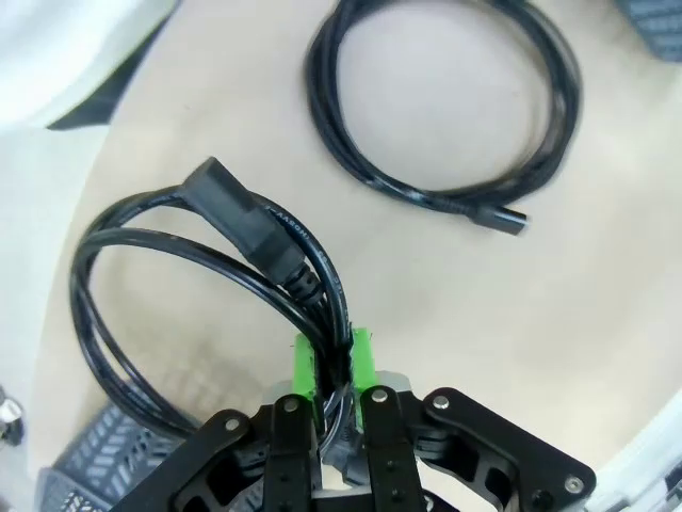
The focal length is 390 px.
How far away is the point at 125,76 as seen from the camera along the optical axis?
0.676 ft

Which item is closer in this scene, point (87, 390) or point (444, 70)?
point (444, 70)

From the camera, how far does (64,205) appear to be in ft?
0.785

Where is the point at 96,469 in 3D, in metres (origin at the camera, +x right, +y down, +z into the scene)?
(-0.165, 0.140, 0.196)

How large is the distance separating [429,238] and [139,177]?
199 mm

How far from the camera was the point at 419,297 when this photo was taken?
26.1cm

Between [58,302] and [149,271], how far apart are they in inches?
4.29

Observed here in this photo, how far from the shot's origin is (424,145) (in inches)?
8.87

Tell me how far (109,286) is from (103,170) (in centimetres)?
9.0

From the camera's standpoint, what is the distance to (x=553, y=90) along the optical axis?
204mm

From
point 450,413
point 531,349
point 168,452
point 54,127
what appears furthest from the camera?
point 531,349

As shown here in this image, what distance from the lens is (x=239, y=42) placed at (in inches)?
7.98

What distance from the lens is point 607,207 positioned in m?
0.236

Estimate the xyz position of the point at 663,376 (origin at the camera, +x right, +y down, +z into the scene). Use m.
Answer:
(0.340, 0.121, 0.294)

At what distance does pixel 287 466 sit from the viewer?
0.082 metres

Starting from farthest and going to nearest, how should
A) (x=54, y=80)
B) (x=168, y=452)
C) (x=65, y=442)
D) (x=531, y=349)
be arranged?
(x=65, y=442), (x=531, y=349), (x=168, y=452), (x=54, y=80)

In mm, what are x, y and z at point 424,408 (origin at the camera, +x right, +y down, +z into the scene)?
(24, 41, 103)

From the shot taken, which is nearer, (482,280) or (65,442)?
(482,280)

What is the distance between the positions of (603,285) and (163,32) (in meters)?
0.366

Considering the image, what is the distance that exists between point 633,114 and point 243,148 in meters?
0.277

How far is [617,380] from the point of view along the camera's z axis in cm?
29.2

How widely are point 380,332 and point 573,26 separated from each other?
0.844 ft

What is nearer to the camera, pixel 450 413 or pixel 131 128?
pixel 450 413
